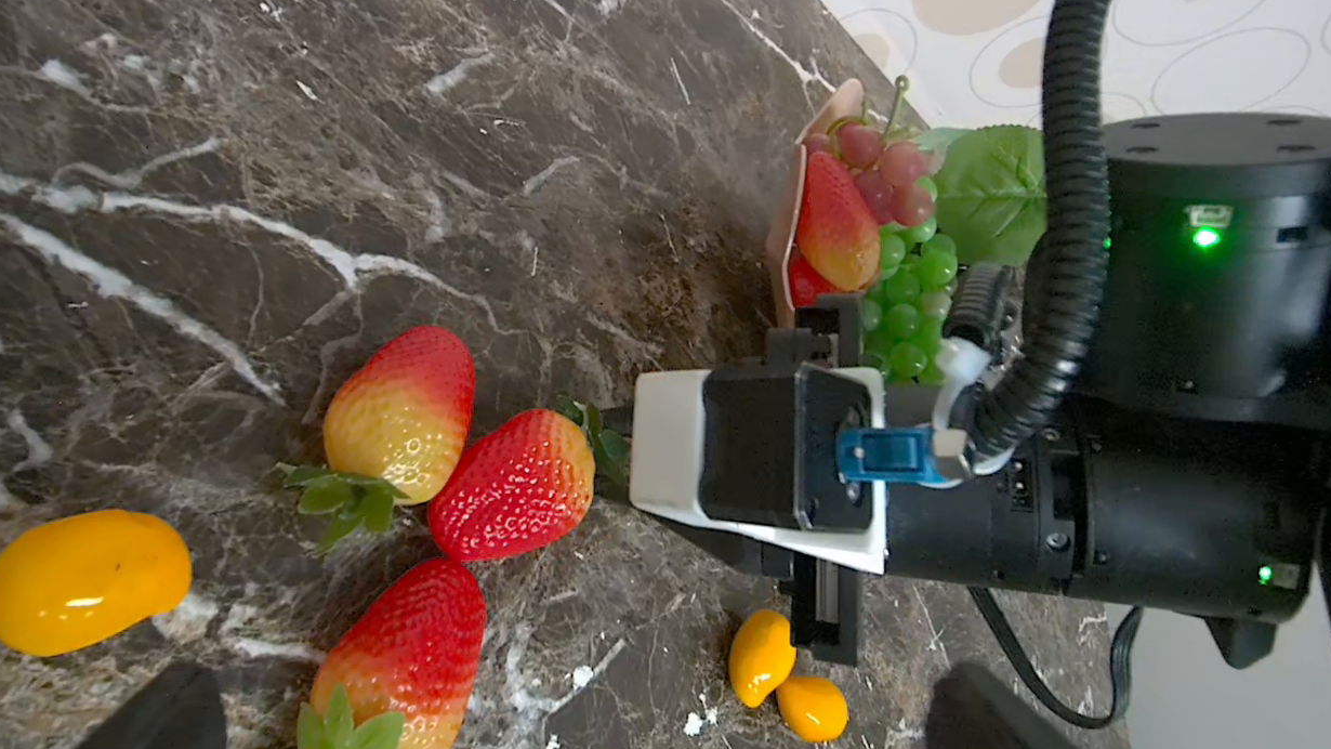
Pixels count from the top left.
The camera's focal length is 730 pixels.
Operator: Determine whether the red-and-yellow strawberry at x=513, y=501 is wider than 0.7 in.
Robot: yep
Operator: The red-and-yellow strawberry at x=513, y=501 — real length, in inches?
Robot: 2 in
